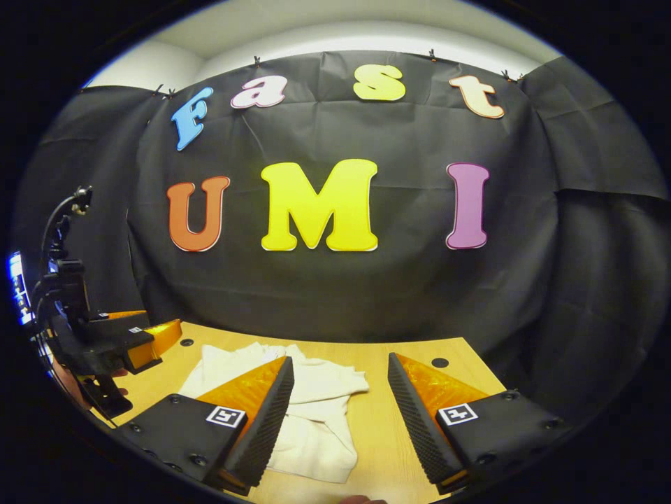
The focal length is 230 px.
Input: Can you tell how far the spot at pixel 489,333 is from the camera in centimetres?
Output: 64.1cm
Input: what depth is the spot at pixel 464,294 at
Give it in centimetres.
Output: 64.4cm
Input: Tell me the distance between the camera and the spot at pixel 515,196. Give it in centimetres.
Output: 56.1cm
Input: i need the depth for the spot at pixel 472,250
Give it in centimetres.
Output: 61.8cm
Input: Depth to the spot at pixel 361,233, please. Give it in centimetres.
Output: 65.4cm
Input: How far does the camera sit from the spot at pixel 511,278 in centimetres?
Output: 59.7cm
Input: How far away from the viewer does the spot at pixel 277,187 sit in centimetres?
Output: 66.9cm
